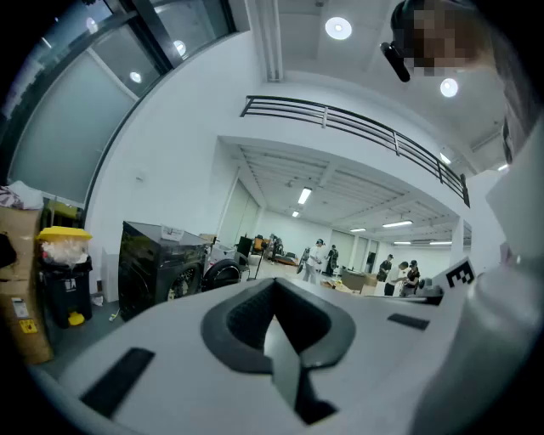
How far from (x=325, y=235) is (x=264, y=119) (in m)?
5.600

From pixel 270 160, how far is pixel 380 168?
6.666ft

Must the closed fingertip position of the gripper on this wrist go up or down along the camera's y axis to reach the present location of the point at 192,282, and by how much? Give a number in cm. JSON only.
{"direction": "down", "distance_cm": 54.0}

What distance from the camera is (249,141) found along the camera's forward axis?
1820 millimetres

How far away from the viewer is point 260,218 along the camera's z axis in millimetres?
6356

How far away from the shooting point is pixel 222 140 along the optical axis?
6.320 ft

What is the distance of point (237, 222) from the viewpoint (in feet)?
13.398

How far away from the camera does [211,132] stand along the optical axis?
1.638 m

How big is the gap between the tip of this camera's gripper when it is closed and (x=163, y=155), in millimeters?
1686

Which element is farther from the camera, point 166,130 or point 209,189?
point 209,189

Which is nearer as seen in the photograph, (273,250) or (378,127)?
(378,127)

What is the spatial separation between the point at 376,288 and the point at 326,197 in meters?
4.003

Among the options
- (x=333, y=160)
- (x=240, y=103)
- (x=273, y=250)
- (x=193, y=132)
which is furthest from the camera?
(x=273, y=250)

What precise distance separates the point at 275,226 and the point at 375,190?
179.34 inches

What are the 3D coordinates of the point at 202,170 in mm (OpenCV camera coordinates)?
(-1074, -690, 1763)

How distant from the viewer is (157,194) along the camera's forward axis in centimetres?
114.6

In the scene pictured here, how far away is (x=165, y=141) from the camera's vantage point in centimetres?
101.9

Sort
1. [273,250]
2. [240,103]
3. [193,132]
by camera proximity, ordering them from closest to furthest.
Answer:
1. [193,132]
2. [240,103]
3. [273,250]

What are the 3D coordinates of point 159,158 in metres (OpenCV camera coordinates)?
(-1.207, -0.606, 1.030)

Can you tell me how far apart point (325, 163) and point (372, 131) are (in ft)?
3.565

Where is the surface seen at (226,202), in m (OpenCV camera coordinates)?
(-1.027, -0.281, 2.740)

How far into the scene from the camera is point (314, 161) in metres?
2.215

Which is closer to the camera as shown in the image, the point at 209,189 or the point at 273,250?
the point at 209,189

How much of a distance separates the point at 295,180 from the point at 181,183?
100.01 inches

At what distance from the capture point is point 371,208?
10.374ft

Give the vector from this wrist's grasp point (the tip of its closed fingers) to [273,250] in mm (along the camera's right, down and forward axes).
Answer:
(13, 1435, 5197)

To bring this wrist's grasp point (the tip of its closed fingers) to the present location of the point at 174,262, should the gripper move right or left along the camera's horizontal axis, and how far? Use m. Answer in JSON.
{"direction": "left", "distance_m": 0.605}
